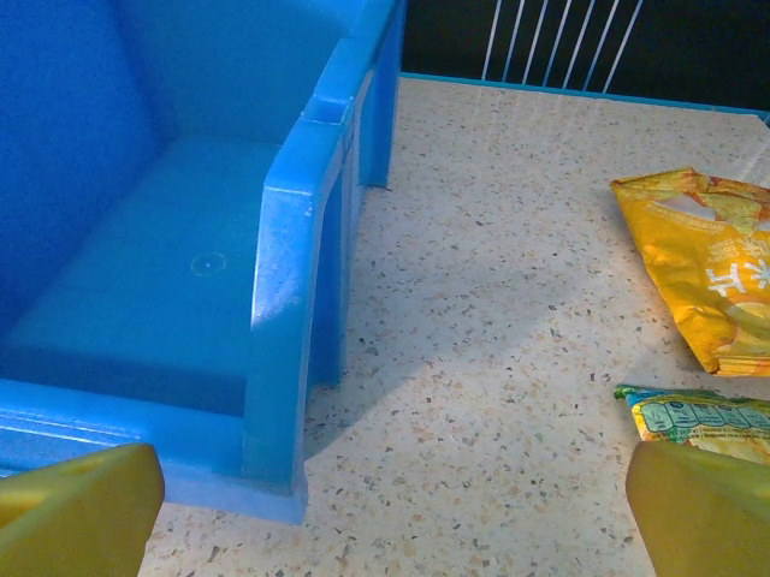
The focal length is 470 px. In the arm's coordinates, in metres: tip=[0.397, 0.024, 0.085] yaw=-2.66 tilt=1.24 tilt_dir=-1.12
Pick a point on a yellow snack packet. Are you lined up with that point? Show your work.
Yellow snack packet: pixel (699, 227)
Going straight down, the gripper lands at: (373, 569)
Error right in the image ≈ 0.159 m
Error up in the image ≈ 0.149 m
Image right, in the arm's axes = (cos(yaw), sin(yaw)) = (cos(-2.66), sin(-2.66)) = (-0.886, -0.463)
Image up, in the arm's axes = (-sin(yaw), cos(yaw)) = (0.463, -0.886)
Move = error right · image right + error up · image up = 0.159 · (-0.886, -0.463) + 0.149 · (0.463, -0.886) = (-0.072, -0.206) m
Goal = tip + move = (0.397, 0.024) + (-0.072, -0.206) = (0.325, -0.182) m
Length of the move = √((-0.072)² + (-0.206)²) = 0.218 m
Lined up (within 0.02 m)? 0.218 ≥ 0.02, so no
